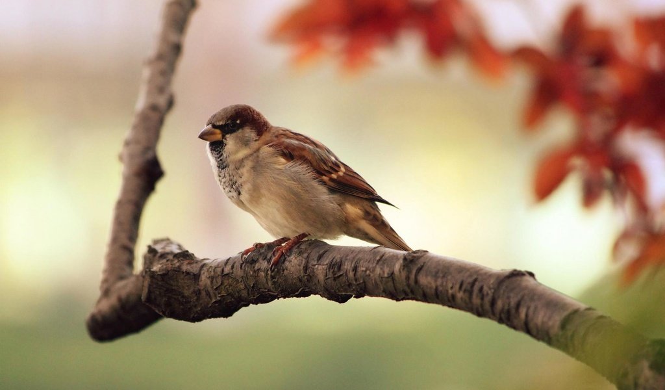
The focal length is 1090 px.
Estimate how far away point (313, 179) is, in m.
0.614
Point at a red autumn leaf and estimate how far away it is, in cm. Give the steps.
Pixel: (552, 171)
Opposite edges: (536, 199), (568, 147)
Size in pixels = √((568 - 536)² + (199 - 147)²) = 61 px
Real size ≈ 3.4 cm
Depth = focal length × real size / size in pixels = 1090 × 3.4 / 61 = 60.8 cm
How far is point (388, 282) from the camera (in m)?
0.446
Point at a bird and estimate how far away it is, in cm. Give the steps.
Pixel: (292, 184)
Opposite edges: (204, 129), (410, 250)
Size in pixels = √((410 - 204)² + (250 - 129)²) = 239 px
Real size ≈ 13.3 cm
Depth = focal length × real size / size in pixels = 1090 × 13.3 / 239 = 60.7 cm
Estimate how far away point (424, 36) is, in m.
0.643
